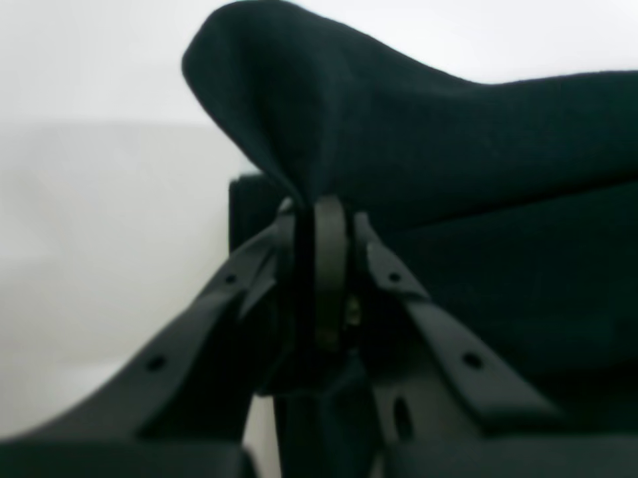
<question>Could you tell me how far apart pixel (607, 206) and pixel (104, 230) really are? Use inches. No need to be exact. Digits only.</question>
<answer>10</answer>
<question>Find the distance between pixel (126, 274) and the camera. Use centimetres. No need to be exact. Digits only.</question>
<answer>19</answer>
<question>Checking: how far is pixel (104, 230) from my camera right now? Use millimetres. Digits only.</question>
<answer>198</answer>
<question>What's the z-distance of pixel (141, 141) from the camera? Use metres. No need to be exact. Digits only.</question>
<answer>0.20</answer>
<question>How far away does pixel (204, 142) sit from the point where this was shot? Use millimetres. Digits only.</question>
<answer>200</answer>
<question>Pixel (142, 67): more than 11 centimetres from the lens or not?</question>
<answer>Yes</answer>
